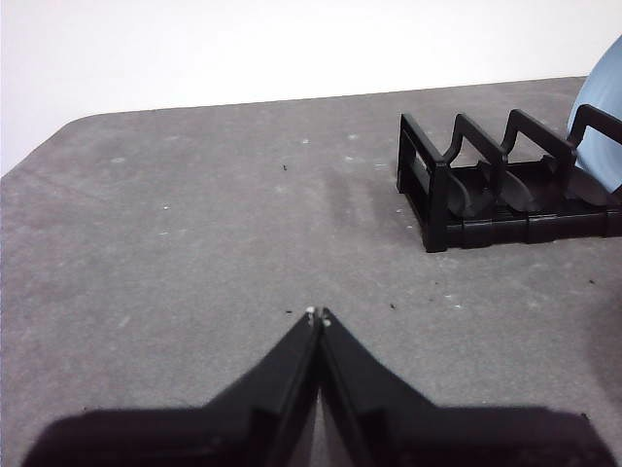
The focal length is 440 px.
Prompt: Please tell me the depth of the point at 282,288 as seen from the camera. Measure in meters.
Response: Around 0.334 m.

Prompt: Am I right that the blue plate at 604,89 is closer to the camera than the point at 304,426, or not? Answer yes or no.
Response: No.

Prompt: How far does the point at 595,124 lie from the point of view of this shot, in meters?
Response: Around 0.402 m.

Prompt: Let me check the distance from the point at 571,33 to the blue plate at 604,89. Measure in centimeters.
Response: Around 39.1 cm.

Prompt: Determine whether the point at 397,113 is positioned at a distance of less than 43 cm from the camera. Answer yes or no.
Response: No.

